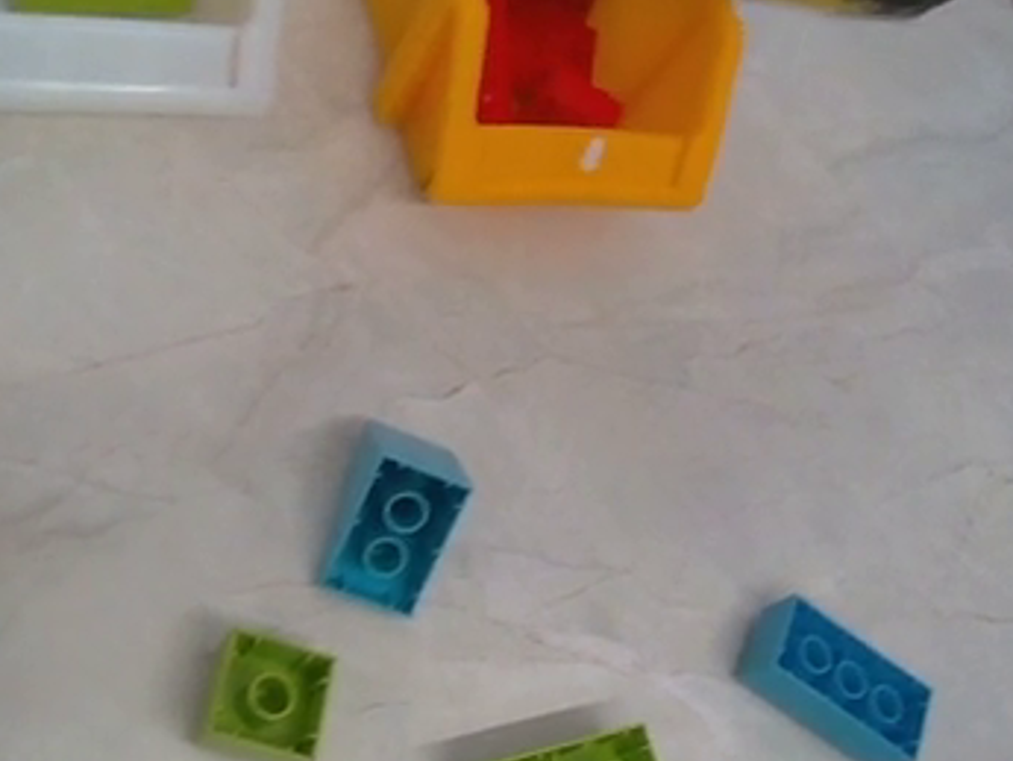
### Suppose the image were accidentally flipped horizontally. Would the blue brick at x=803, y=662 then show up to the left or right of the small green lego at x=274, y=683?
left

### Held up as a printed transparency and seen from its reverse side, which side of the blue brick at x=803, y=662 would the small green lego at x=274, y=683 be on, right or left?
right

